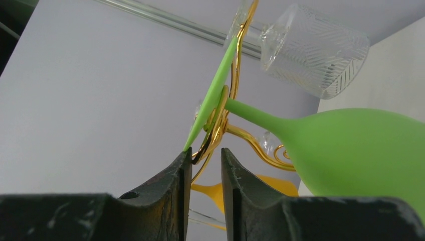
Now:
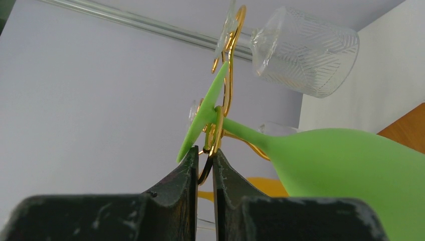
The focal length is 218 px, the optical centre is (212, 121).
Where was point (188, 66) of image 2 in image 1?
[204, 62]
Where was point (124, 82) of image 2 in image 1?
[139, 74]
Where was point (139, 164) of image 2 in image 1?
[147, 155]
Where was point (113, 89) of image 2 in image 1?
[128, 80]
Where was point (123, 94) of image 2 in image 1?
[138, 85]
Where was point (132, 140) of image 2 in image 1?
[142, 132]
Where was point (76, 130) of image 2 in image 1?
[91, 117]
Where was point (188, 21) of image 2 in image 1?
[207, 18]
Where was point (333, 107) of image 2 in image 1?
hidden
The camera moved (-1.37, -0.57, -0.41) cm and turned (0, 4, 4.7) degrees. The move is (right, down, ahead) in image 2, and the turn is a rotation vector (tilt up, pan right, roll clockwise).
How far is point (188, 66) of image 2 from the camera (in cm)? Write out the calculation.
Match in image 1: (204, 62)
Lens distortion: small
Corrected for the turn = (204, 62) rotated by (0, -4, -4.7) degrees = (184, 63)
Shift in x = 184 - 188 = -4 px, too small to triangulate
Estimated depth ≈ 69.8 cm
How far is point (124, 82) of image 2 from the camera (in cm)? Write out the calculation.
Match in image 1: (139, 74)
Lens distortion: small
Corrected for the turn = (139, 74) rotated by (0, -4, -4.7) degrees = (118, 80)
Shift in x = 118 - 124 = -6 px, too small to triangulate
Estimated depth ≈ 65.6 cm
